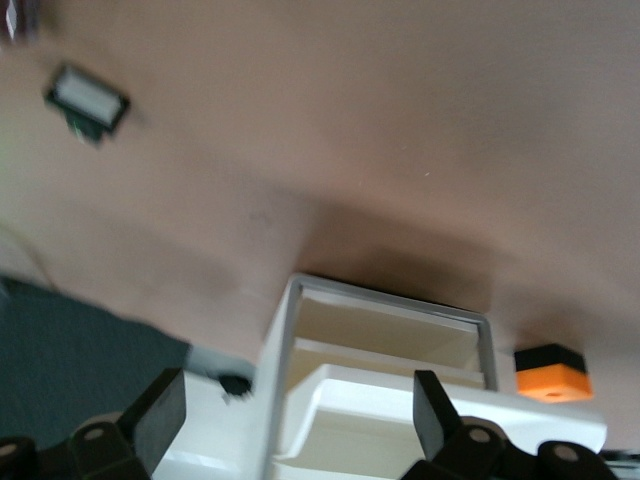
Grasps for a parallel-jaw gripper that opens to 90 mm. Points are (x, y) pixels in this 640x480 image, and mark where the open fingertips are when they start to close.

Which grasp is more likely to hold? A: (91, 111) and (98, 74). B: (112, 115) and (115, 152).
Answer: A

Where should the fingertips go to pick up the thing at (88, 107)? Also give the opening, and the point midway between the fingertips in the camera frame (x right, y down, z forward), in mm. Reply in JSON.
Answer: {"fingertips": [[42, 64], [140, 120]], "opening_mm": 72, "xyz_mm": [-176, -116, 297]}

